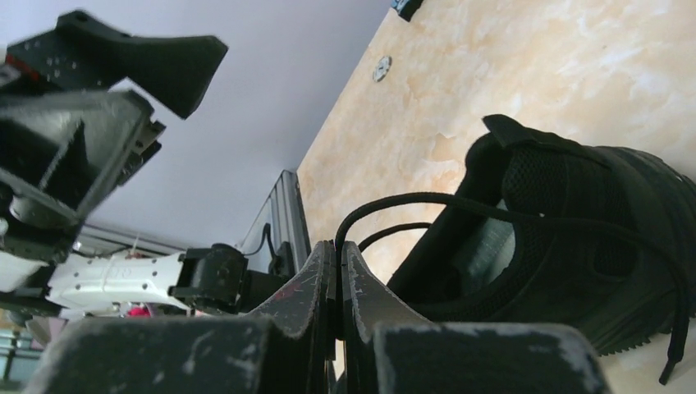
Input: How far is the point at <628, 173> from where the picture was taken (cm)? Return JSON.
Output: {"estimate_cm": 14.3}
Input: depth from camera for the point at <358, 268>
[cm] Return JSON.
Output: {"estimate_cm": 10.8}
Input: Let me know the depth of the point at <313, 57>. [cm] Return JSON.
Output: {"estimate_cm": 63.6}
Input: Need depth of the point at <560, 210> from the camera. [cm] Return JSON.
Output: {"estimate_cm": 12.8}
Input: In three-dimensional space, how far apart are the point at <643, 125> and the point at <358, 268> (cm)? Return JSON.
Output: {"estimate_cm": 19.7}
